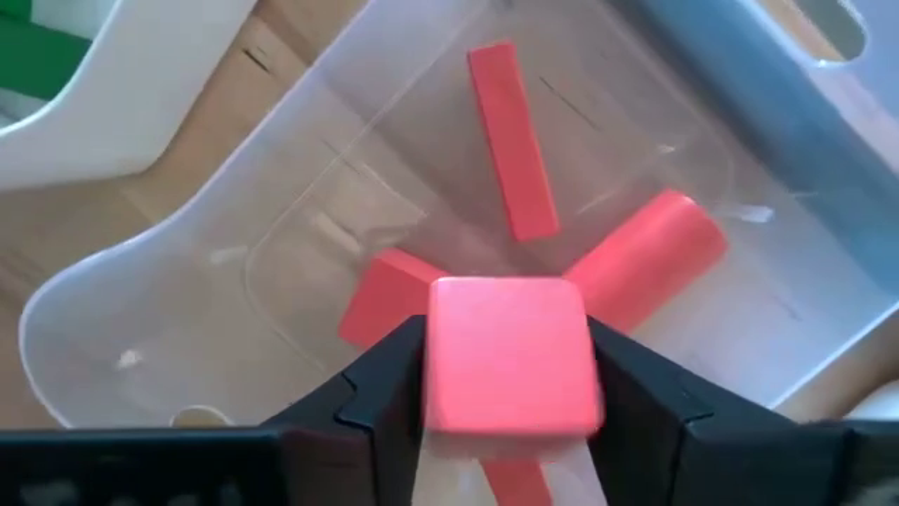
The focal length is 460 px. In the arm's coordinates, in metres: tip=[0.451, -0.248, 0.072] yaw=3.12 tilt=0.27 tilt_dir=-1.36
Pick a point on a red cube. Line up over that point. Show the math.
Red cube: pixel (506, 349)
Spot straight below the gripper: (501, 331)
Error right in the image ≈ 0.000 m
Error up in the image ≈ 0.003 m
Image right, in the arm's axes = (cos(yaw), sin(yaw)) = (cos(3.12), sin(3.12)) = (-1.000, 0.022)
Image up, in the arm's axes = (-sin(yaw), cos(yaw)) = (-0.022, -1.000)
Move = error right × image right + error up × image up = 0.000 × (-1.000, 0.022) + 0.003 × (-0.022, -1.000) = (0.000, -0.003) m
Goal = tip + move = (0.451, -0.248) + (0.000, -0.003) = (0.451, -0.251) m
Distance to move = √(0.000² + (-0.003)²) = 0.003 m
Already lined up (within 0.02 m)? 0.003 < 0.02, so yes
